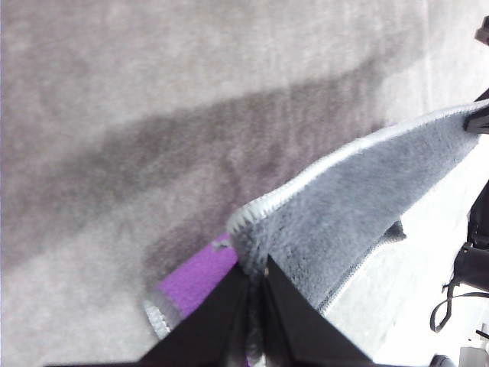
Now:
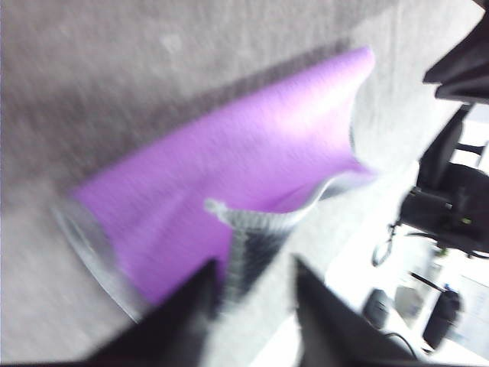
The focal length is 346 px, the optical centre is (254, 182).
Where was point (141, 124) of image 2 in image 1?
[211, 223]
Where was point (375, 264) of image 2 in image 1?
[435, 329]
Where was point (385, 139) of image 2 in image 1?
[430, 201]
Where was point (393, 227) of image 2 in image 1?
[447, 286]
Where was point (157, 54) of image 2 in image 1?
[223, 165]
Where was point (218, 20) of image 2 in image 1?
[270, 129]
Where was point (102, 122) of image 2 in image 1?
[181, 226]
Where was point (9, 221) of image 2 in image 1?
[109, 318]
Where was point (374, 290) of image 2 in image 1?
[437, 357]
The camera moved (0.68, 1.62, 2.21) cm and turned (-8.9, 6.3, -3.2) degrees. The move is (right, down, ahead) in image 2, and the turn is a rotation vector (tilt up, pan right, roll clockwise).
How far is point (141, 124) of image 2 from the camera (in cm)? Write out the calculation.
Same point in image 1: (211, 223)
Lens distortion: small
With the camera's turn undone = (211, 223) rotated by (8.9, -6.3, 3.2) degrees = (171, 166)
Disparity in y = 166 - 124 = 42 px
Pixels from centre = 166 - 182 = -16 px
Depth = (focal length × move down - pixels from centre × move ahead) / disparity = (346 × 1.62 - (-16) × 2.21) / 42 = (560.52 - (-35.36)) / 42 = 595.88 / 42 = 14.2 cm
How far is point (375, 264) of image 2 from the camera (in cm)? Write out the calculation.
Same point in image 1: (435, 329)
Lens distortion: small
With the camera's turn undone = (435, 329) rotated by (8.9, -6.3, 3.2) degrees = (375, 272)
Disparity in y = 272 - 264 = 8 px, too small to triangulate
Depth by eye ≈ 55.1 cm
